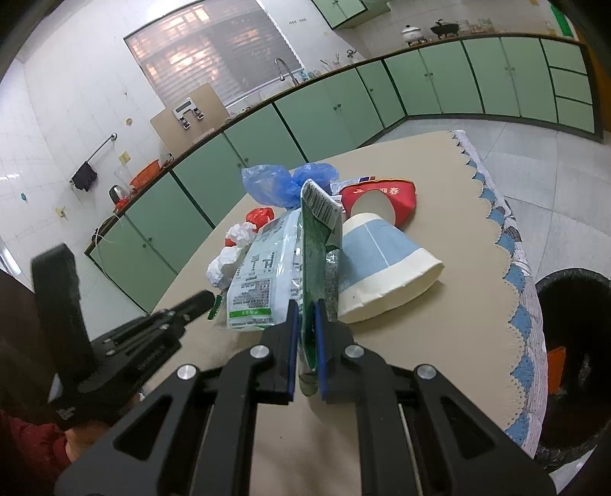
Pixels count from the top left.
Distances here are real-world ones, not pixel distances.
Any idea how far the point at (272, 380) is from the point at (273, 106)?
174.9 cm
Figure out whether the point at (419, 309) or the point at (273, 106) is nearer the camera.
the point at (419, 309)
depth of the point at (272, 380)
6.8 cm
Which is the closer of the two, the point at (372, 383) or the point at (143, 361)?
the point at (372, 383)
Which of these is closer to the viewer: the point at (206, 203) or the point at (450, 290)?
the point at (450, 290)
